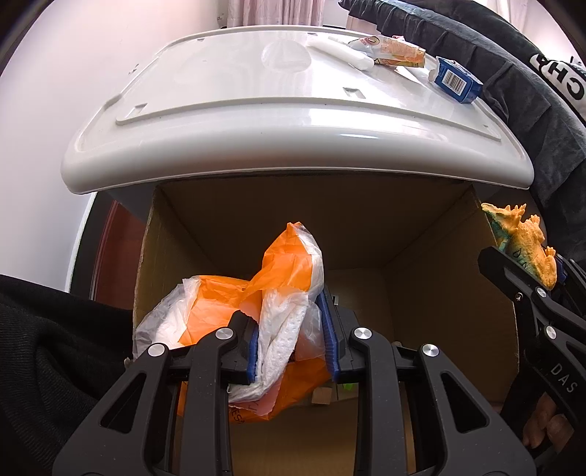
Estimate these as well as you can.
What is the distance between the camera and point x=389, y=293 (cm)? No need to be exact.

Depth: 44 cm.

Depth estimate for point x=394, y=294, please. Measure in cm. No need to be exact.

42 cm.

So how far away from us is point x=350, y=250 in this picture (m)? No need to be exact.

It's roughly 0.37 m from the lens.

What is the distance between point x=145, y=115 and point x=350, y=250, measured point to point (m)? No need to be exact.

Estimated: 0.34 m.

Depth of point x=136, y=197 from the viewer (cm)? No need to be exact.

I'd estimate 19 cm.

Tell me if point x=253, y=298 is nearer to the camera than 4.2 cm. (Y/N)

N

